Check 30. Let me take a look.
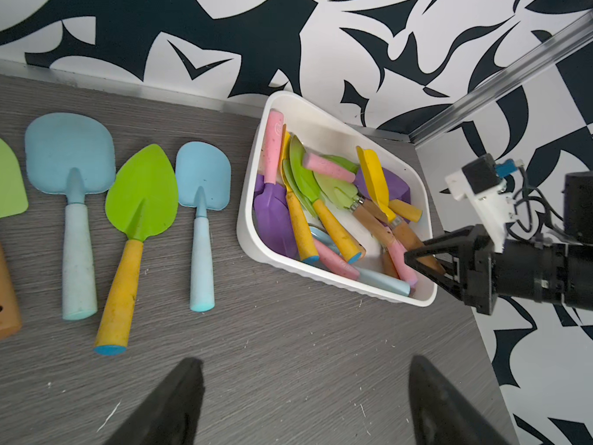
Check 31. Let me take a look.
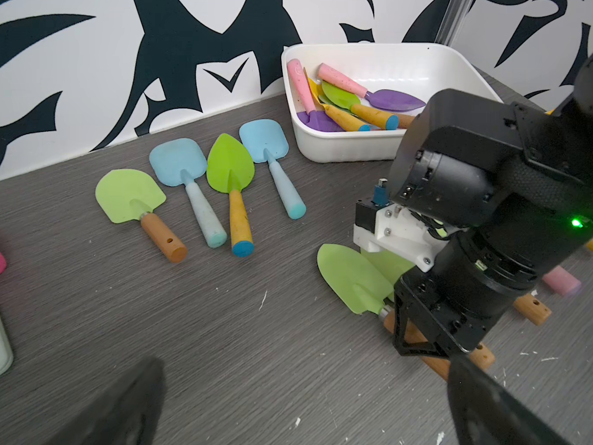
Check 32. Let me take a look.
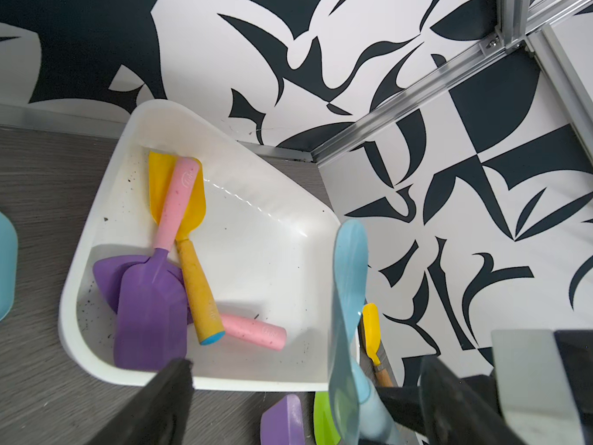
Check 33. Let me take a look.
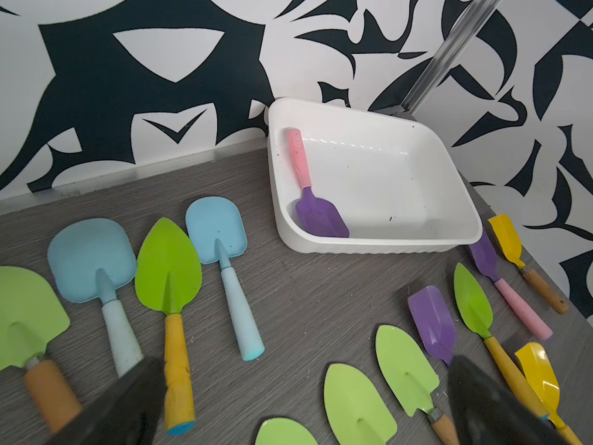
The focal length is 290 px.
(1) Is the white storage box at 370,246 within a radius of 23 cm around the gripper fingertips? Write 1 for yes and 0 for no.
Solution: 0
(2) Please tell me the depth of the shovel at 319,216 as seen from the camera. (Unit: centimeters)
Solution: 43.6 cm
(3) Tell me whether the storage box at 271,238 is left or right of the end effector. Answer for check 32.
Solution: Left
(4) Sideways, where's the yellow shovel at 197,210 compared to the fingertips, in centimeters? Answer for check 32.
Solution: 11.5 cm to the left
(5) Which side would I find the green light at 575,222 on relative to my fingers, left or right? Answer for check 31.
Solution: Right
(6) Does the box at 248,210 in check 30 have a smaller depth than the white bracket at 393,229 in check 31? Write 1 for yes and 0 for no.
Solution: 0
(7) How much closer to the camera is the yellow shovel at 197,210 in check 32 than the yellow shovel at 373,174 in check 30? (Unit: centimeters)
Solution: 12.1 cm
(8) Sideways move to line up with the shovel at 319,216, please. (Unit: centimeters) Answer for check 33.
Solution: 3.0 cm to the right
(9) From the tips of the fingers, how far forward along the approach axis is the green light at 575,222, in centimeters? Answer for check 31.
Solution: 7.4 cm
